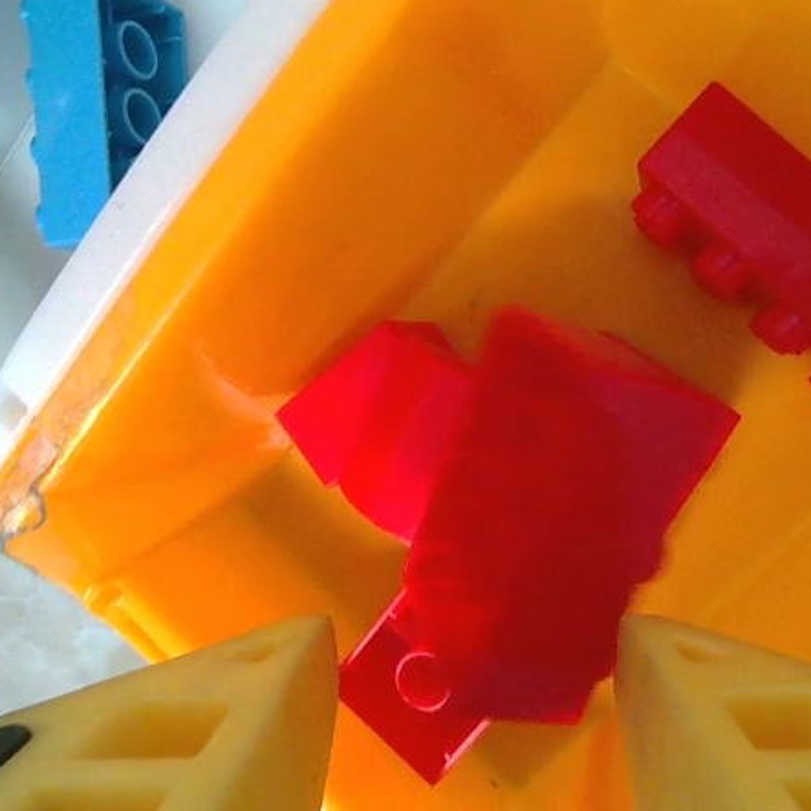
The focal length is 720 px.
> Turned upside down by a half turn, would the image show the long blue studded brick at pixel (108, 52) in its right half?
A. yes
B. no
A. yes
> If the gripper must avoid moving toward the long blue studded brick at pixel (108, 52), should it shift left or right in the camera image?
A. right
B. left
A. right
